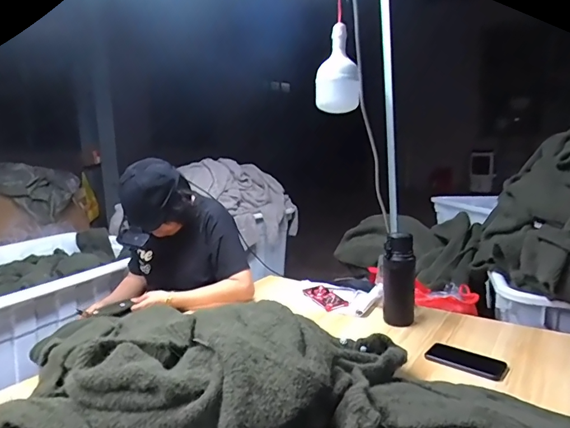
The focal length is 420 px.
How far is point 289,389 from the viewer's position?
2.007ft

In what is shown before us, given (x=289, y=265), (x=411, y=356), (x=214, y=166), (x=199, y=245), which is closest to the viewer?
(x=411, y=356)

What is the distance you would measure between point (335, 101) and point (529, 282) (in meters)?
0.712

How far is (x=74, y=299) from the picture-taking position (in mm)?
1405

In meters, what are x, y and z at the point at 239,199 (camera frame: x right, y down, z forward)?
(-0.245, -0.078, 2.265)

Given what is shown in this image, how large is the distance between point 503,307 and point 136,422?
1.065 meters

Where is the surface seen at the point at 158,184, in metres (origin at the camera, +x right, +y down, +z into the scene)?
(-0.362, -0.085, 1.188)

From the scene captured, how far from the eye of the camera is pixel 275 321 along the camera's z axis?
0.708 meters

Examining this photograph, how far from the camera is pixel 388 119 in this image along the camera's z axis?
1.210m

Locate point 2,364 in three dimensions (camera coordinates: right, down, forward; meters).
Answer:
(-0.825, 0.441, 1.217)

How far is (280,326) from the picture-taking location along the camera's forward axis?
698mm

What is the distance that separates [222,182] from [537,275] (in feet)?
5.100

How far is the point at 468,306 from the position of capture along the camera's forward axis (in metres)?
1.240

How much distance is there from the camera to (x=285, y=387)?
61.4 centimetres

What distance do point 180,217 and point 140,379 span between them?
70.9 centimetres

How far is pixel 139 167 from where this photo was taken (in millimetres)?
1194

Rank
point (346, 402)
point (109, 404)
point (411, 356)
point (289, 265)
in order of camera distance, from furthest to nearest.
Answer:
1. point (289, 265)
2. point (411, 356)
3. point (346, 402)
4. point (109, 404)

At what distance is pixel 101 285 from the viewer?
1516 millimetres

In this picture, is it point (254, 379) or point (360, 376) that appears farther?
point (360, 376)

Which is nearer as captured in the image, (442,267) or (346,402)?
(346,402)

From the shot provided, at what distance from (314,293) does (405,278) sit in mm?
299

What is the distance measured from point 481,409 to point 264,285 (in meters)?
0.804
